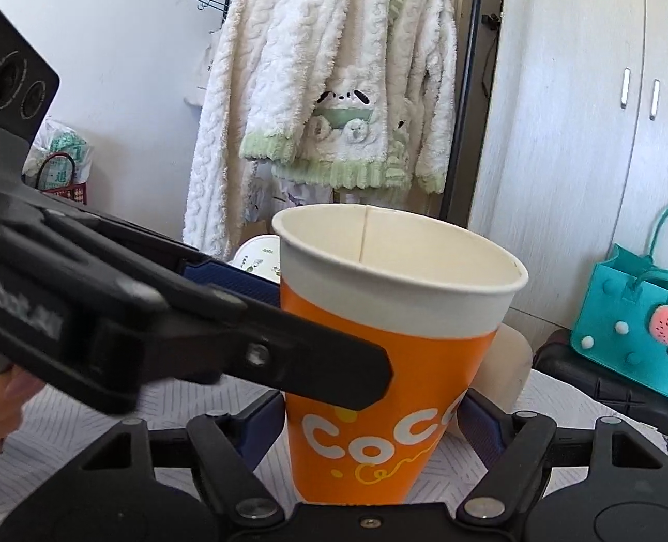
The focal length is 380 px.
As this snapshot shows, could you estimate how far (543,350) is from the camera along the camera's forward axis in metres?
0.707

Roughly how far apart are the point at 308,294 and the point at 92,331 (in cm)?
6.3

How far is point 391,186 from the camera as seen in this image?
0.767 meters

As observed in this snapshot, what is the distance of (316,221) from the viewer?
0.144m

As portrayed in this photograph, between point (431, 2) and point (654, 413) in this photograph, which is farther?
point (431, 2)

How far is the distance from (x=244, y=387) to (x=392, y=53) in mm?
739

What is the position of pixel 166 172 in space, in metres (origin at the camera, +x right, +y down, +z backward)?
(-0.635, -0.381, -1.333)

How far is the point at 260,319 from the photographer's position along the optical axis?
7.8 cm

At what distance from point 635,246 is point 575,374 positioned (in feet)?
1.107

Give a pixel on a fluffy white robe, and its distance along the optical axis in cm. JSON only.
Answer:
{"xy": [323, 95], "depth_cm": 69.3}

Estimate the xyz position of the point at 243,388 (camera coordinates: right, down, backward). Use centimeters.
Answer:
(-6.3, 7.9, -25.1)

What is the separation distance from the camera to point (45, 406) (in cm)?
19.6

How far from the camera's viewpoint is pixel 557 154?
0.749 m

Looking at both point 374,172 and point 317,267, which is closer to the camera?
point 317,267

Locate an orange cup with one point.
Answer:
(391, 364)

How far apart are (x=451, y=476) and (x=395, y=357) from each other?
0.136 m

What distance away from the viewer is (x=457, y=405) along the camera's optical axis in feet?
0.416

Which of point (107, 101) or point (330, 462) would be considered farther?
point (107, 101)

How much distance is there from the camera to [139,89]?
44.27 inches
